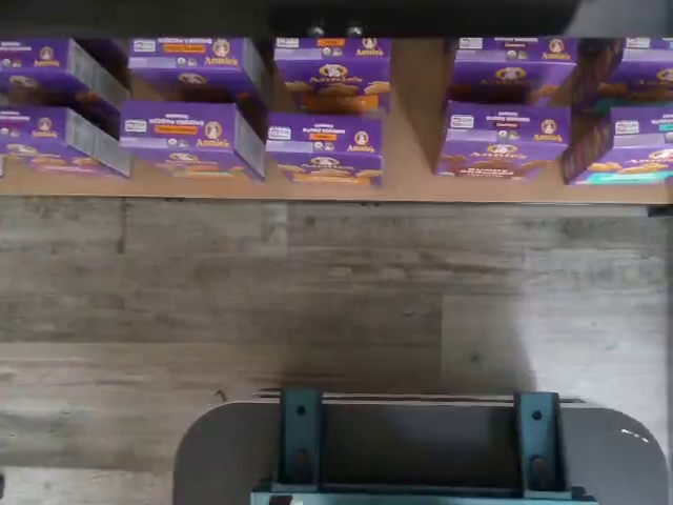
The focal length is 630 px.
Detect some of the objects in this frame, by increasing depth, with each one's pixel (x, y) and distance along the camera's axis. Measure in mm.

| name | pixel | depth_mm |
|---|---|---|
| purple snack box | [629, 145] | 723 |
| purple snack box | [517, 142] | 731 |
| purple snack box | [638, 68] | 733 |
| purple snack box | [531, 71] | 739 |
| purple snack box | [306, 147] | 741 |
| purple snack box | [183, 139] | 750 |
| purple snack box | [47, 139] | 762 |
| purple snack box | [190, 67] | 779 |
| purple snack box | [59, 72] | 784 |
| purple snack box | [324, 75] | 794 |

